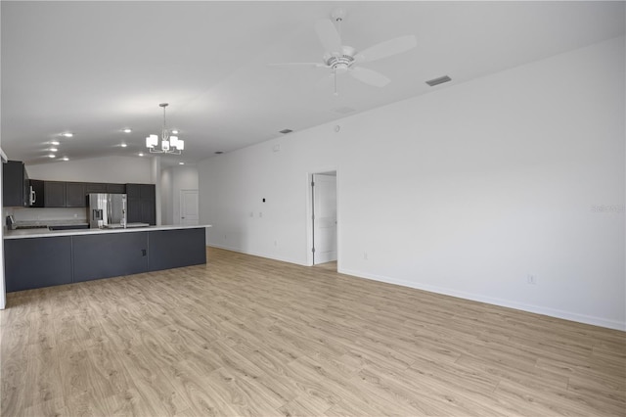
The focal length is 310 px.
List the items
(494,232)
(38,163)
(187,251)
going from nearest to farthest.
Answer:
(494,232) < (187,251) < (38,163)

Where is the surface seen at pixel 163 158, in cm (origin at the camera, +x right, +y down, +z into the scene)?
(-470, -159, 980)

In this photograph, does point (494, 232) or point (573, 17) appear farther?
point (494, 232)

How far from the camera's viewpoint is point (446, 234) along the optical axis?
4.50m

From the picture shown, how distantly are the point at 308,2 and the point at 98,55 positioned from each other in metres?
1.93

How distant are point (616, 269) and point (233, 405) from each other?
3.91 meters

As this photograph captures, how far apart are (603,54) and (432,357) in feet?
11.7

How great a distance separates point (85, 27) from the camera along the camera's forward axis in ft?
7.66

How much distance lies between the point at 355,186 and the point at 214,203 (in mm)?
5585

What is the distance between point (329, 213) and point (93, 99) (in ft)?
15.3

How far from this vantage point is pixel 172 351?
277 cm

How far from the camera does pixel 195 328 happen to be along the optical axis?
3312mm

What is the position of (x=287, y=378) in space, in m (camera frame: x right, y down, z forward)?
(-0.20, 1.28, 2.35)

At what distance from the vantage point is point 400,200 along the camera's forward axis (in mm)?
5027

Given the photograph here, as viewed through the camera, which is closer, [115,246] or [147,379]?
[147,379]

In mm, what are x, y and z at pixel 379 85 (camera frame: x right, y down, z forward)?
(652, -1213, 3074)

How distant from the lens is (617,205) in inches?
126

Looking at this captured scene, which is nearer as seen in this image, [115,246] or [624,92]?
[624,92]

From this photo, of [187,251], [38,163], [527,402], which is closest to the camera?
[527,402]

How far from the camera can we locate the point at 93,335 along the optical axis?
3133 mm

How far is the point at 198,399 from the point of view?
209cm

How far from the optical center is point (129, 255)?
597 centimetres

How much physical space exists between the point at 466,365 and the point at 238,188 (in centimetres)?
720
